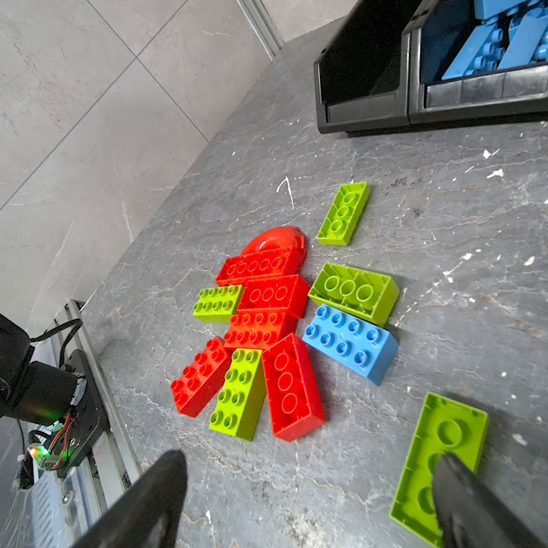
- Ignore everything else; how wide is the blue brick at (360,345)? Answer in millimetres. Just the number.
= 31
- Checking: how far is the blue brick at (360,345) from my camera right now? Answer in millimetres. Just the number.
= 218
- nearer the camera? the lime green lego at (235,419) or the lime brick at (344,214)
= lime green lego
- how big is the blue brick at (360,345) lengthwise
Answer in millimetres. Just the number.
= 66
